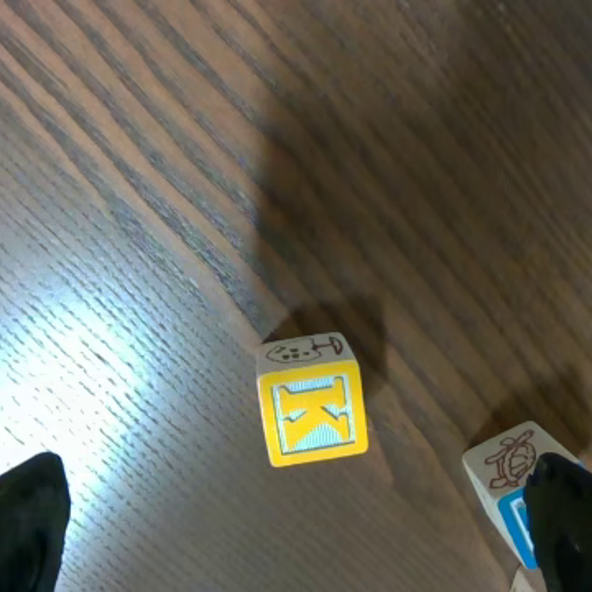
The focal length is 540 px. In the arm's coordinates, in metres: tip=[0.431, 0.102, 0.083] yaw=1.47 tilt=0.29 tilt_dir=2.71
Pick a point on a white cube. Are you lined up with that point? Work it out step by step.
White cube: at (499, 461)
Where the gripper would land: (270, 377)
Error right in the picture ≈ 0.080 m
Error up in the picture ≈ -0.037 m
Picture right, in the arm's axes = (cos(yaw), sin(yaw)) = (cos(1.47), sin(1.47)) = (0.101, 0.995)
Picture up, in the arm's axes = (-sin(yaw), cos(yaw)) = (-0.995, 0.101)
Move = error right · picture right + error up · picture up = 0.080 · (0.101, 0.995) + (-0.037) · (-0.995, 0.101) = (0.045, 0.076) m
New position = tip + move = (0.431, 0.102) + (0.045, 0.076) = (0.476, 0.178) m
Length of the move = √(0.045² + 0.076²) = 0.088 m
Lined up (within 0.02 m)? 0.088 ≥ 0.02, so no
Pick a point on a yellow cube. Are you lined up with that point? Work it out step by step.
Yellow cube: at (309, 383)
Where the gripper would land: (270, 377)
Error right in the picture ≈ 0.011 m
Error up in the picture ≈ -0.002 m
Picture right, in the arm's axes = (cos(yaw), sin(yaw)) = (cos(1.47), sin(1.47)) = (0.101, 0.995)
Picture up, in the arm's axes = (-sin(yaw), cos(yaw)) = (-0.995, 0.101)
Move = error right · picture right + error up · picture up = 0.011 · (0.101, 0.995) + (-0.002) · (-0.995, 0.101) = (0.003, 0.011) m
New position = tip + move = (0.431, 0.102) + (0.003, 0.011) = (0.434, 0.113) m
Length of the move = √(0.003² + 0.011²) = 0.011 m
Lined up (within 0.02 m)? 0.011 < 0.02, so yes
